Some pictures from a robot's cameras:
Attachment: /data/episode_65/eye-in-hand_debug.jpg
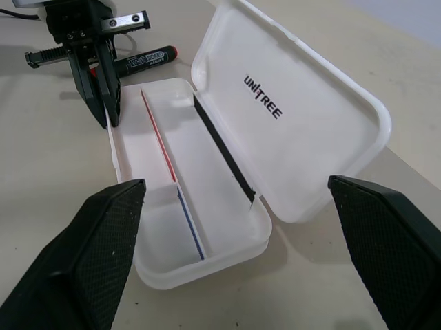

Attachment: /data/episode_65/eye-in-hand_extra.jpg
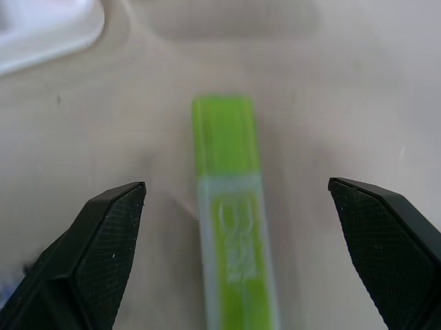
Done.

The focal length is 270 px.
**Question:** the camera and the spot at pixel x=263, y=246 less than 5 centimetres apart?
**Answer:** Nope

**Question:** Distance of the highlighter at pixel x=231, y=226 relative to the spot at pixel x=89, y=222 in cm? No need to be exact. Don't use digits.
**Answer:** Five centimetres

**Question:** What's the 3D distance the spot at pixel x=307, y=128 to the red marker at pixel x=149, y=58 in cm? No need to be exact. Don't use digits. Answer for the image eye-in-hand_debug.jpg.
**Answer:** Twenty-two centimetres

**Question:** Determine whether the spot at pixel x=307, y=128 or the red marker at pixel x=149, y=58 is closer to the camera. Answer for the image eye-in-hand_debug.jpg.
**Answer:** The spot at pixel x=307, y=128

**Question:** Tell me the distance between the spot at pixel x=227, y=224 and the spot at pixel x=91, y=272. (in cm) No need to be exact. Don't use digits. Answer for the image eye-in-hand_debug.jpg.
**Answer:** Fourteen centimetres

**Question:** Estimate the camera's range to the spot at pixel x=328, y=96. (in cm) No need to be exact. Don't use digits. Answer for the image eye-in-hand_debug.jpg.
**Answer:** Sixteen centimetres

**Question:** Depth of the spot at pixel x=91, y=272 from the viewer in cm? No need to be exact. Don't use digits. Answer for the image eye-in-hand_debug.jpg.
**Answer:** Six centimetres

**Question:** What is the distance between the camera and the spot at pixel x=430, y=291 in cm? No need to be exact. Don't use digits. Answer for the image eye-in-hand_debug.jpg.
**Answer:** Six centimetres

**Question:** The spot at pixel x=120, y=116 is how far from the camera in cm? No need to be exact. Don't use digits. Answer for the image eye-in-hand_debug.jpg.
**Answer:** Twenty-six centimetres

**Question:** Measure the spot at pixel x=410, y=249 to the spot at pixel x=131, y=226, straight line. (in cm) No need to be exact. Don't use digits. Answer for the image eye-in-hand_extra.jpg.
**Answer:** Eight centimetres

